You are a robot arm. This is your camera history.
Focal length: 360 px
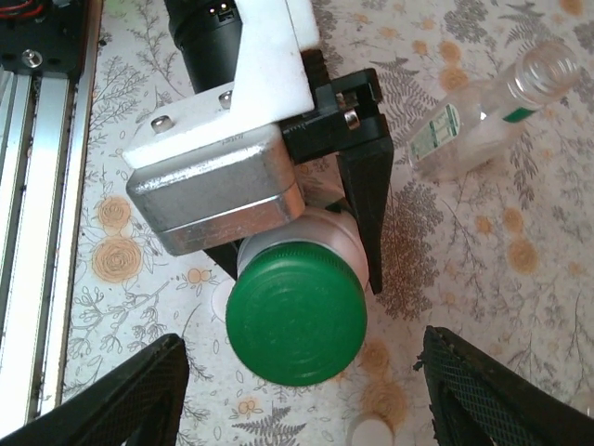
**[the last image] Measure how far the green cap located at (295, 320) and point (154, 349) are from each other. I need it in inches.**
1.5

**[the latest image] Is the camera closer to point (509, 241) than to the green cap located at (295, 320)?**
No.

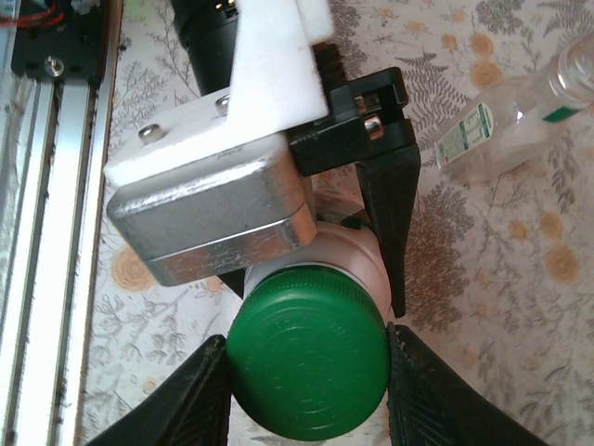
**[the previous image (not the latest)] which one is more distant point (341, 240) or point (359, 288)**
point (341, 240)

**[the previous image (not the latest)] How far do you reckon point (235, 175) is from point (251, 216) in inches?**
0.5

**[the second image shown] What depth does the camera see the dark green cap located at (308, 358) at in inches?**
3.3

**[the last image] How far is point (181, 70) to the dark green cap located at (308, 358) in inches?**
13.3

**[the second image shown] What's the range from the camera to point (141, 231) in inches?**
3.0

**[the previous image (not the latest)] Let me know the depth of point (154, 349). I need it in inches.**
3.1

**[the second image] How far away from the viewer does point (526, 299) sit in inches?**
13.7

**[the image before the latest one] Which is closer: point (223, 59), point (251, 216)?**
point (251, 216)

